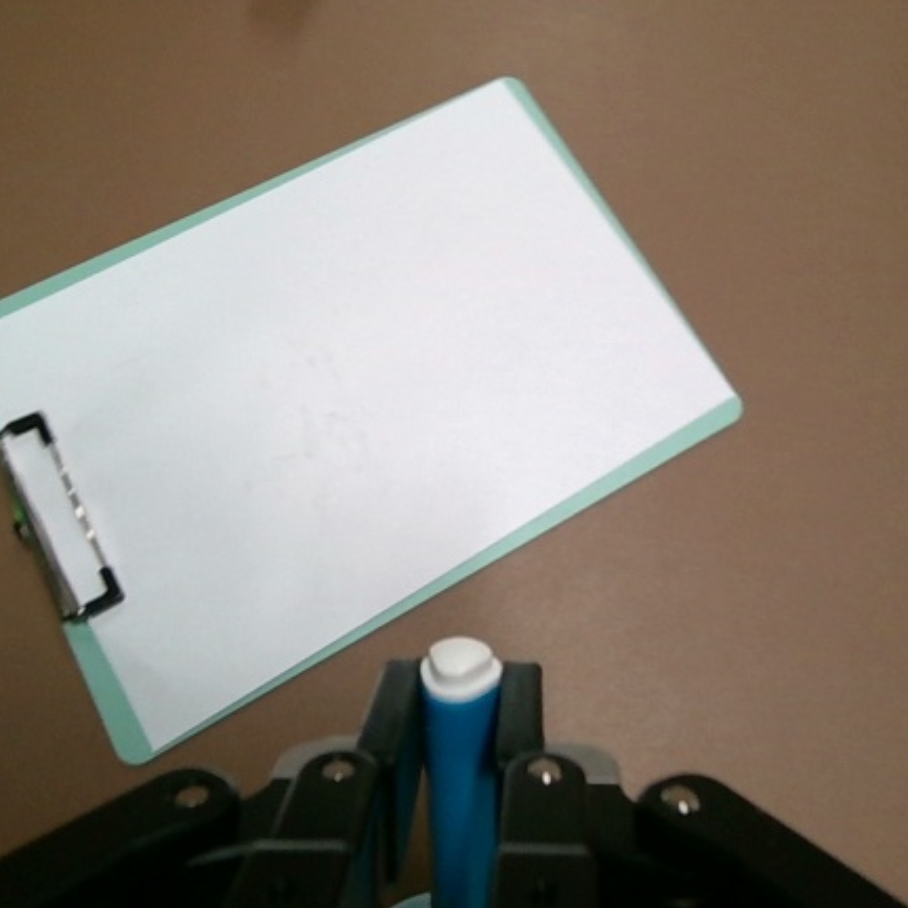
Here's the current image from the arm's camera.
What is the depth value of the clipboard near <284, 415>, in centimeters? 37.2cm
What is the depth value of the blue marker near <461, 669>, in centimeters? 14.6cm
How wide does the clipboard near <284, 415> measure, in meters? 0.305m
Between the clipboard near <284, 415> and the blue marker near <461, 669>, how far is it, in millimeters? 251mm
